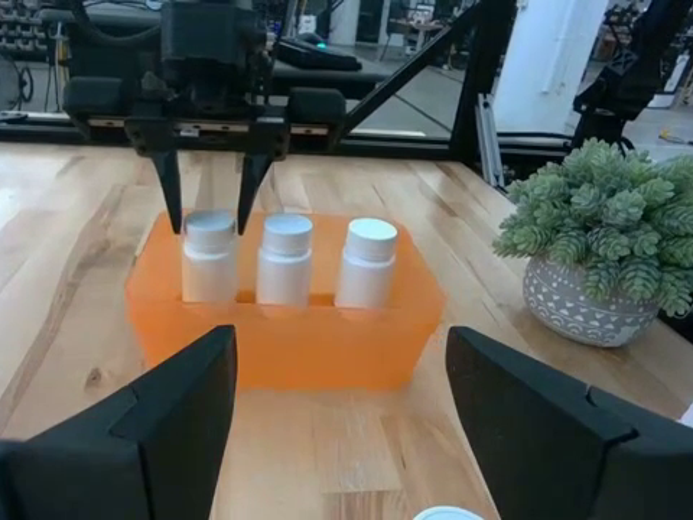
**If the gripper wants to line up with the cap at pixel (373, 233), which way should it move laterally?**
Right.

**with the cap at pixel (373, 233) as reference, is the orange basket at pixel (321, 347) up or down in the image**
Down.

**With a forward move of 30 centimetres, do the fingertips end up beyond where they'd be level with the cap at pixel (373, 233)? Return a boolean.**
True

